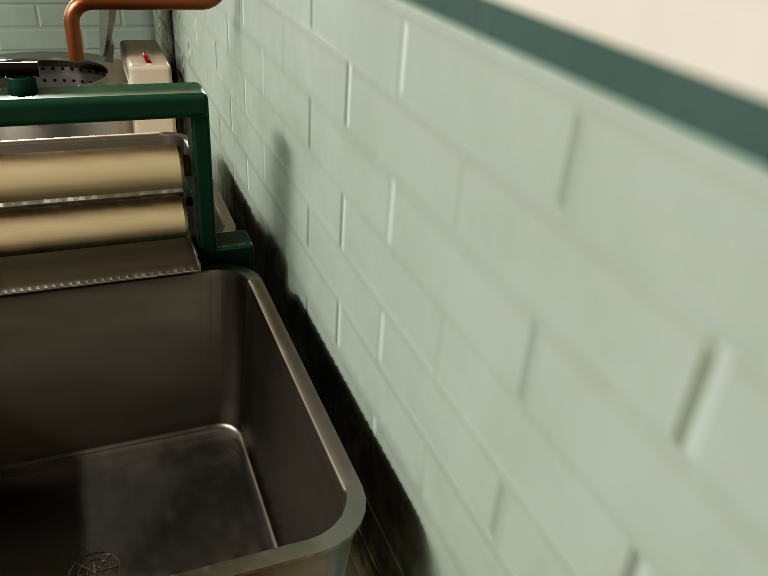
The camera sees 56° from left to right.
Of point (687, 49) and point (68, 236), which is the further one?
point (68, 236)

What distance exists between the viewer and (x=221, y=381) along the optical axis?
1026 mm

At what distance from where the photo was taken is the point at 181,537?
0.88 metres

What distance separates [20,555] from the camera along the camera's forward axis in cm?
84.4

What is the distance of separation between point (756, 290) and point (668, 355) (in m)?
0.06

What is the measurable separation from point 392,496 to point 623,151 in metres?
0.49

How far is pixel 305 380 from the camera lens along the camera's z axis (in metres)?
0.77

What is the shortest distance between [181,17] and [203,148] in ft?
3.17

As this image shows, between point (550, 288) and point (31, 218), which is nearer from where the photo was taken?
point (550, 288)

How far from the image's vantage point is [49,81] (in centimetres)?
203.0

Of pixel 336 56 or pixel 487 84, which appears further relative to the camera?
pixel 336 56

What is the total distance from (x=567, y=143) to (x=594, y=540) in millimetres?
225

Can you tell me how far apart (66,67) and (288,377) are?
64.28 inches

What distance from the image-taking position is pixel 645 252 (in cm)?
34.2

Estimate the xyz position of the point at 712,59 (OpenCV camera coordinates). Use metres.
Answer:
(0.133, -0.092, 0.291)

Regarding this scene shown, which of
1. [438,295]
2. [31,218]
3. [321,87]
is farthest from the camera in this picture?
[31,218]

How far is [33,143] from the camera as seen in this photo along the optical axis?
1307 mm

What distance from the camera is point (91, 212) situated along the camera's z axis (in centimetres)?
88.5

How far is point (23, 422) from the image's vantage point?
0.94m

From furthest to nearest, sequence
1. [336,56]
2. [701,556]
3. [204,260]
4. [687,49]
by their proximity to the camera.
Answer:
[204,260] → [336,56] → [701,556] → [687,49]

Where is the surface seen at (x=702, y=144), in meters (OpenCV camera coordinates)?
(0.133, -0.060, 0.301)

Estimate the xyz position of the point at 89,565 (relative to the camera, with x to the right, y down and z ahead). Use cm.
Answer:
(-34.3, 32.3, 83.9)

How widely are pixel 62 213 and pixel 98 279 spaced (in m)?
0.09
